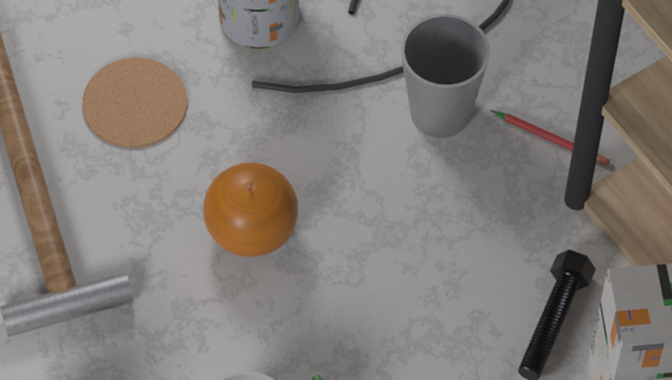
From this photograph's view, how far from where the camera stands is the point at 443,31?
6.957ft

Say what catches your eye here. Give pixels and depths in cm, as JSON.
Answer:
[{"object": "cup", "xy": [444, 63], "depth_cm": 215.5}, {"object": "bolt", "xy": [568, 281], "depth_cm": 206.0}]

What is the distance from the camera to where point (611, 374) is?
1.915 m

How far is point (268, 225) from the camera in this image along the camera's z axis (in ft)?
6.698

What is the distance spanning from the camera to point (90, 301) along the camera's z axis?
204.7 cm

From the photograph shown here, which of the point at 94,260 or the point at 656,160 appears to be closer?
the point at 656,160

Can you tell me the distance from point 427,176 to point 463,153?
40 mm

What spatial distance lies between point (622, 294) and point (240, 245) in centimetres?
35.1

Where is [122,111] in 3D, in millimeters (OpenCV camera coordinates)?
(-191, -71, 2167)

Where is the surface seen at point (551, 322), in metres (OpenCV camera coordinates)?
(0.182, 0.112, 2.039)

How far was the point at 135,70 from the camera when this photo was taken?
2.189 meters

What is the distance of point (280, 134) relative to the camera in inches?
85.04

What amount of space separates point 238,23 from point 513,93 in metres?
0.256

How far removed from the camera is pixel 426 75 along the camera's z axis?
2.163 meters

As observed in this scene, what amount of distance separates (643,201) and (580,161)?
3.66 inches

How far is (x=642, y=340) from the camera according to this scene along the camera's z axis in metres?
1.858

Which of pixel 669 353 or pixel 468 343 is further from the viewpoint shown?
pixel 468 343
